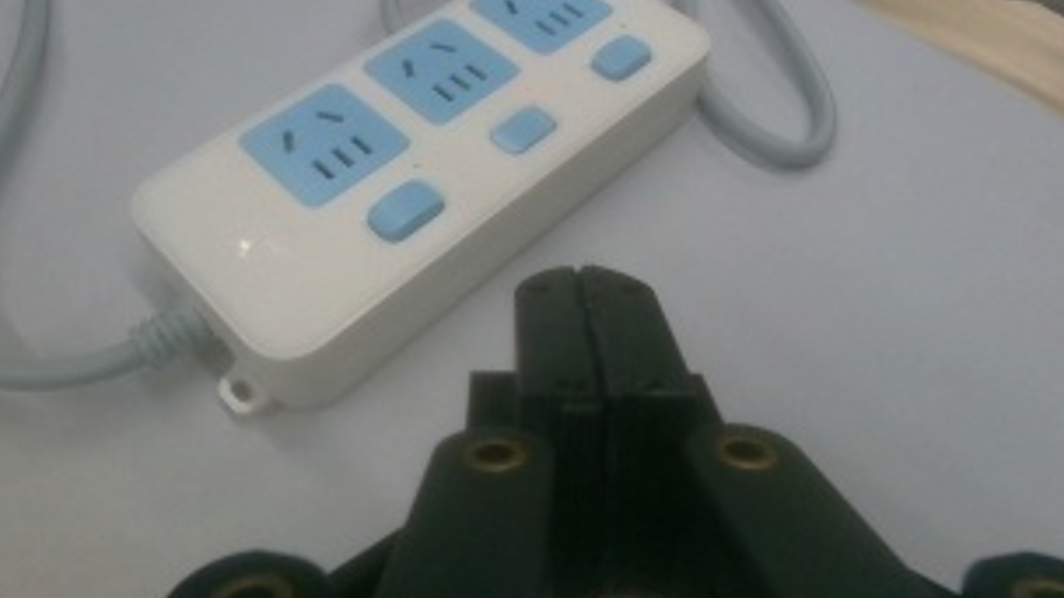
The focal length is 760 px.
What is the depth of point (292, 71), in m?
0.262
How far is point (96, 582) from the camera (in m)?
0.168
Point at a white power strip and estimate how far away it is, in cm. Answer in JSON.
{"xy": [344, 215], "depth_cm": 18.9}
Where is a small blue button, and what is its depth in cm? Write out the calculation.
Pixel: (411, 204)
Endpoints: (376, 233), (433, 187)
Apparent size = sqrt((433 - 376)**2 + (233 - 187)**2) = 73 px
Physical size ~ 1.9 cm
Depth = focal length * physical size / apparent size = 760 * 1.9 / 73 = 19.8 cm
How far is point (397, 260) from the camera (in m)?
0.183
